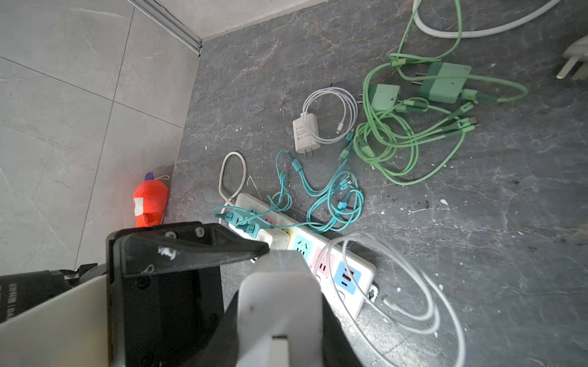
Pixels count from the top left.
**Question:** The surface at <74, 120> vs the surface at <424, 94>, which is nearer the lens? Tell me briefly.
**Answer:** The surface at <424, 94> is the nearer one.

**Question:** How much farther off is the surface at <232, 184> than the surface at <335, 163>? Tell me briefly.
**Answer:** Something like 6 inches.

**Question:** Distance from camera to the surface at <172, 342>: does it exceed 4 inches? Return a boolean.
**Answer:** True

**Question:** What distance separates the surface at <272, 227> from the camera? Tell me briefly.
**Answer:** The surface at <272, 227> sits about 15 inches away.

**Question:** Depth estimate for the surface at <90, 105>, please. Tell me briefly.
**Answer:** That's 22 inches.

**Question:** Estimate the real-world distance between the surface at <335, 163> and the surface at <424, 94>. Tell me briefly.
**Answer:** About 6 inches apart.

